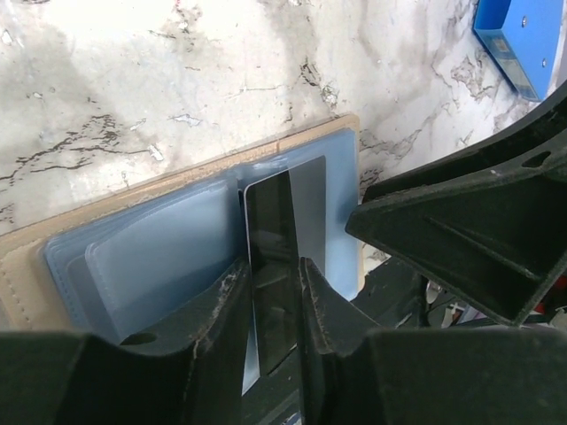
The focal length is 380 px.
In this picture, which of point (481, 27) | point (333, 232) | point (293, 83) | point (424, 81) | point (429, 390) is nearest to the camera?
point (429, 390)

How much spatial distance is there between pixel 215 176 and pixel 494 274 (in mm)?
119

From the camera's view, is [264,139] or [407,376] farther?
[264,139]

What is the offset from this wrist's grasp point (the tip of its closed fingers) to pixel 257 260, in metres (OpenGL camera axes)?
(-0.007, 0.001, -0.008)

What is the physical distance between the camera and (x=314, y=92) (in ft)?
0.56

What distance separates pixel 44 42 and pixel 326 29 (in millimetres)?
111

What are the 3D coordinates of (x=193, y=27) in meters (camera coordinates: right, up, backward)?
(-0.029, 0.059, -0.123)

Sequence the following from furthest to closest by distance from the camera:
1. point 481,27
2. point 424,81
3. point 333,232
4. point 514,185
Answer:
1. point 481,27
2. point 424,81
3. point 333,232
4. point 514,185

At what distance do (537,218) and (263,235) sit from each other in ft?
0.34

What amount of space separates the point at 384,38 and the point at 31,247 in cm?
18.2

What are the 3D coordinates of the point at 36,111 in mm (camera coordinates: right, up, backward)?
(-63, 26, -99)

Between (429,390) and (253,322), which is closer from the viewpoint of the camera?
(429,390)

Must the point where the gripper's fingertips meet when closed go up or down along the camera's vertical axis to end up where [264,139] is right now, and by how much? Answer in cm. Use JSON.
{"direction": "up", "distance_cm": 5.0}

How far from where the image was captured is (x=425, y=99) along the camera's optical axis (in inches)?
9.58

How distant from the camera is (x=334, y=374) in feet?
0.15

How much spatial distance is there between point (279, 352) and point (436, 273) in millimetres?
81

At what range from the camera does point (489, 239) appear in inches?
5.90

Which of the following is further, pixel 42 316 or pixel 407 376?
pixel 42 316

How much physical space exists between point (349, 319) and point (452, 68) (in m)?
0.24

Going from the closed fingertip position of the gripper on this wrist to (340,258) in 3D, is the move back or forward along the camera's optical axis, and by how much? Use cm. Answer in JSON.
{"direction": "forward", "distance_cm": 5.5}

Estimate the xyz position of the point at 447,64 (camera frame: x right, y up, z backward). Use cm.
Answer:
(11.1, 10.0, -25.4)

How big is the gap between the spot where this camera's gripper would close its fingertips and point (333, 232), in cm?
5.5

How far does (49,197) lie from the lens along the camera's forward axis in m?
0.10

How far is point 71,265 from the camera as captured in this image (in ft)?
0.36

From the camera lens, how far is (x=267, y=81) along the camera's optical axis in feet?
0.49

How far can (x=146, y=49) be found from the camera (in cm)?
11.4

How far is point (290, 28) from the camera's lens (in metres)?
0.15
